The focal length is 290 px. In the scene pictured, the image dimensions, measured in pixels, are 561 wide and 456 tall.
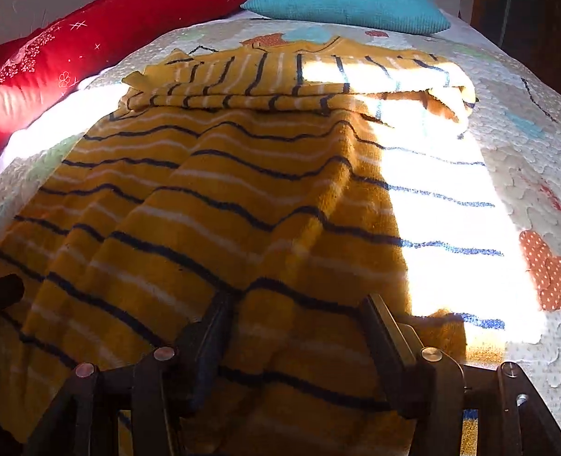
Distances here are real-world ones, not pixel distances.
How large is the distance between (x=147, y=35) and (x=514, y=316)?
0.790 m

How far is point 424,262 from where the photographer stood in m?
0.131

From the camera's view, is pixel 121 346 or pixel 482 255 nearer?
pixel 121 346

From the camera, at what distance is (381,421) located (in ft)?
0.284

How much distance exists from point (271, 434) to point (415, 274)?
98 millimetres

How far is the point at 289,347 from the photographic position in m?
0.109

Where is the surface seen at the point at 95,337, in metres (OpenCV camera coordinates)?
(-0.088, 0.052, 0.107)

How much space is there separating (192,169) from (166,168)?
37 mm

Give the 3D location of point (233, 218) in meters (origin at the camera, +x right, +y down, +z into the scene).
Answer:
(-0.025, -0.005, 0.151)

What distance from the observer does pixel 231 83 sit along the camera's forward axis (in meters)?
0.249

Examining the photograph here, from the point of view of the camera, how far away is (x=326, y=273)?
12.9 centimetres

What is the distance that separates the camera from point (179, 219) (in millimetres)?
143

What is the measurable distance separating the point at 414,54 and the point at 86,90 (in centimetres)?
53.2

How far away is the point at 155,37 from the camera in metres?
0.538

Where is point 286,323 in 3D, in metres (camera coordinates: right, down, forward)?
(0.002, 0.040, 0.113)

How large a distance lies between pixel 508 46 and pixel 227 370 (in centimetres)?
348.3

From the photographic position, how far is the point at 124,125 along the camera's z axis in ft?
0.837

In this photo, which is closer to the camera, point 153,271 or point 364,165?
point 153,271

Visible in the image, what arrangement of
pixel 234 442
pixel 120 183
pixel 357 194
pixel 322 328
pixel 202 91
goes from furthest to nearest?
1. pixel 202 91
2. pixel 120 183
3. pixel 357 194
4. pixel 322 328
5. pixel 234 442

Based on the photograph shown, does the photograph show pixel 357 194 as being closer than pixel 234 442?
No

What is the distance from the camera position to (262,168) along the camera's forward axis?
18.3cm

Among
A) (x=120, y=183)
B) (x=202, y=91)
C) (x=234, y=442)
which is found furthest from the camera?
(x=202, y=91)

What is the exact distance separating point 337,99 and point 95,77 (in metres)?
0.511
